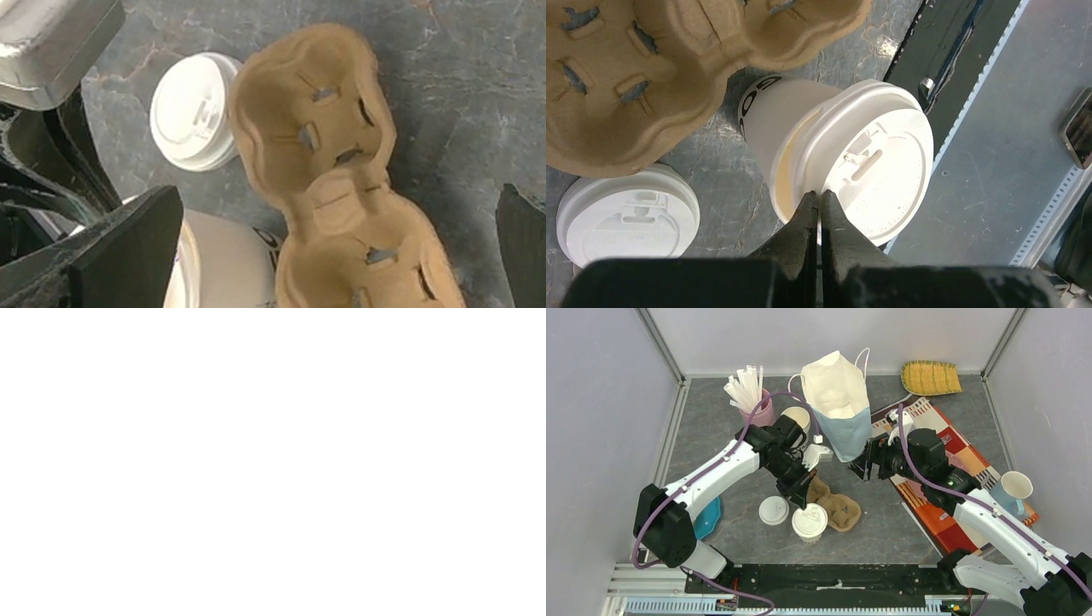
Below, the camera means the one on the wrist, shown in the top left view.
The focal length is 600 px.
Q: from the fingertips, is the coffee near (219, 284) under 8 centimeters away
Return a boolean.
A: False
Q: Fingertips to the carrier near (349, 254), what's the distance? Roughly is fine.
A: Approximately 23 centimeters
